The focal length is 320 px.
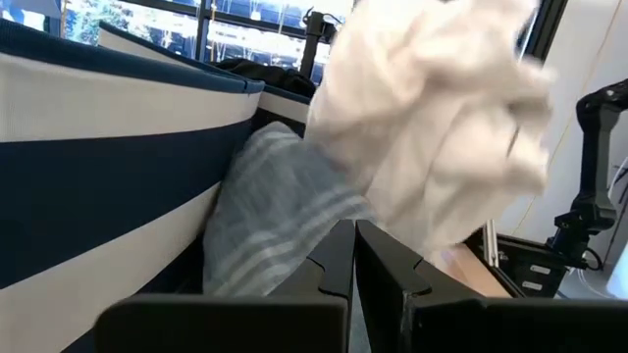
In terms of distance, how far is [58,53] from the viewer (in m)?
0.117

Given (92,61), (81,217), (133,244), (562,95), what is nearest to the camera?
(92,61)

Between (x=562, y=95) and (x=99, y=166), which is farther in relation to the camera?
(x=562, y=95)

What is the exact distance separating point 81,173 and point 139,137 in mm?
35

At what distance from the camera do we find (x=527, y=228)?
2671 millimetres

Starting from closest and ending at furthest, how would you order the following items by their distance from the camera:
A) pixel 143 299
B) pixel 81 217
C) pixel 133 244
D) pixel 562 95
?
pixel 143 299
pixel 81 217
pixel 133 244
pixel 562 95

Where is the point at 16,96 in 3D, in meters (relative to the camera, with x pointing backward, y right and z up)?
(-0.110, -0.106, 0.029)

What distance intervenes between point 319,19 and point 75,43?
1223 millimetres

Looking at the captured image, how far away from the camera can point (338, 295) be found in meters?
0.059

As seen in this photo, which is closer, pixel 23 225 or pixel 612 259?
pixel 23 225

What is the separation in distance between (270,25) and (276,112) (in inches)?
102.30

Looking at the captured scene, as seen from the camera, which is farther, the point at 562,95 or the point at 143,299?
the point at 562,95

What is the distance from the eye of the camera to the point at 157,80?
0.544 ft

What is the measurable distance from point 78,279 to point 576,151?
3226 mm

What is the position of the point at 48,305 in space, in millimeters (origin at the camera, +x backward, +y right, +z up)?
(-161, -138, -65)

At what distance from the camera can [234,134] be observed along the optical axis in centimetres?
31.5

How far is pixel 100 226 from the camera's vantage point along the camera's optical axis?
17.5cm

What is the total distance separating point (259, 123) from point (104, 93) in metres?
0.356

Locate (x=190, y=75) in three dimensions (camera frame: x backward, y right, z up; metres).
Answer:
(-0.190, -0.076, 0.062)

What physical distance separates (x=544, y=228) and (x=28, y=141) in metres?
3.265

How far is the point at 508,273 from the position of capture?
2.439 ft

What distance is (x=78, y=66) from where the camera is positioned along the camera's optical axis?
0.125 m

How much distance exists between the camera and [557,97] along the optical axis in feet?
8.067
